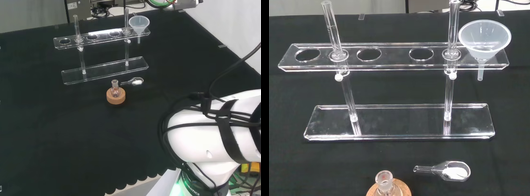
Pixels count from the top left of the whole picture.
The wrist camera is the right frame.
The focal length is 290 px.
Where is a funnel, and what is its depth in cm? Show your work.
Location: (484, 39)
Edges: (460, 29), (495, 55)
Span in the image = √((495 − 460)² + (55 − 29)²) = 44 px
Actual span ≈ 7.7 cm
Distance = focal length × actual span ÷ span in the image = 290 × 7.7 ÷ 44 = 50.8 cm
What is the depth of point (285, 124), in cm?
65.2
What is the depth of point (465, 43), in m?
0.517
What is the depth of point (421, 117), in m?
0.665
